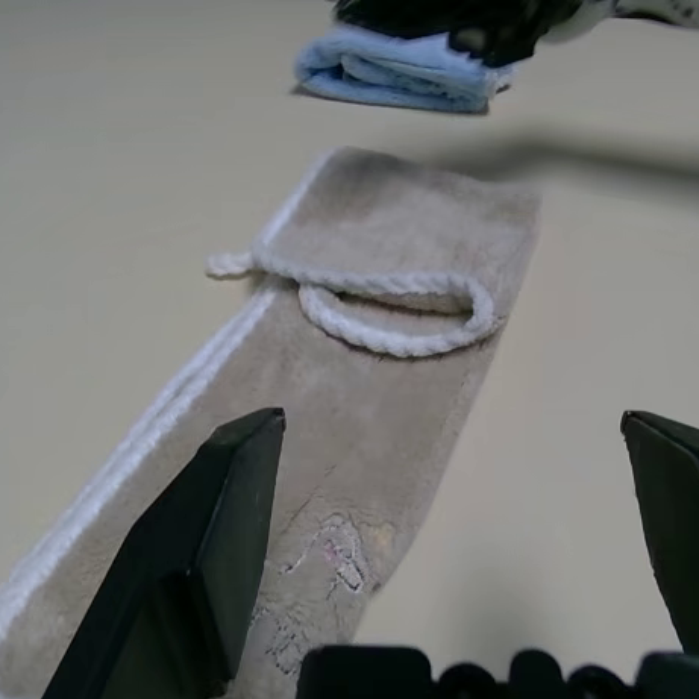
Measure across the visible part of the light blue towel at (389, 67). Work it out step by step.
Real size: about 15.1 cm
Edge pixels: (298, 59), (510, 79)
Apparent size = sqrt((510 - 298)^2 + (79 - 59)^2) = 213 px
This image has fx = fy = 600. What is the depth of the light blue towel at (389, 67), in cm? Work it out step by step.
Depth = focal length * real size / apparent size = 600 * 15.1 / 213 = 42.5 cm
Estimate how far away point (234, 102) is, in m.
0.430
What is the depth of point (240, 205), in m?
0.333
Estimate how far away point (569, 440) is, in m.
0.233
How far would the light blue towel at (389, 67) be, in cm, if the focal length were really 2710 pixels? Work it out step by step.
Depth = focal length * real size / apparent size = 2710 * 15.1 / 213 = 192.1 cm
